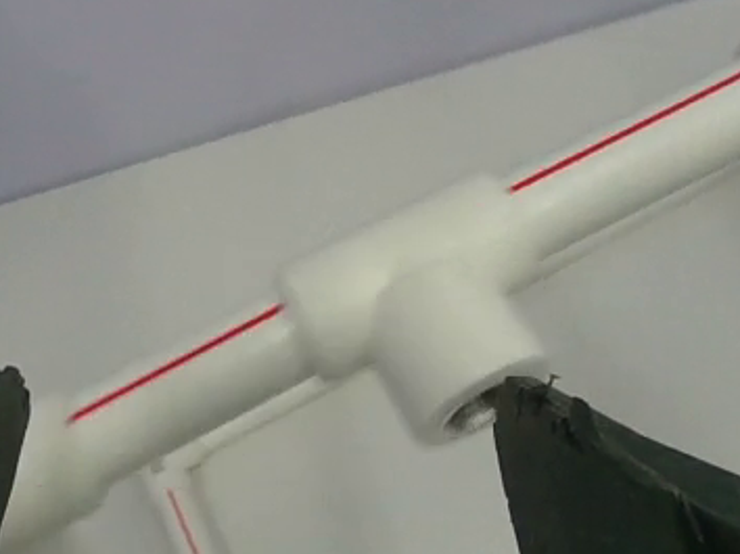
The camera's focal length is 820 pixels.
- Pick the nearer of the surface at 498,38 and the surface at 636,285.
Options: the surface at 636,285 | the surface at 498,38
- the surface at 636,285
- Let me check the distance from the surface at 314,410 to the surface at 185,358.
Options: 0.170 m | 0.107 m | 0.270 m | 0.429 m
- 0.429 m
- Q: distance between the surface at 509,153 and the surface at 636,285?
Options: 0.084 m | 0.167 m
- 0.167 m
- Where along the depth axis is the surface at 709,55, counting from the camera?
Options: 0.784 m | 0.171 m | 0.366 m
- 0.784 m
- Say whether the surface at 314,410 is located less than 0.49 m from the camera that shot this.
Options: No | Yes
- No
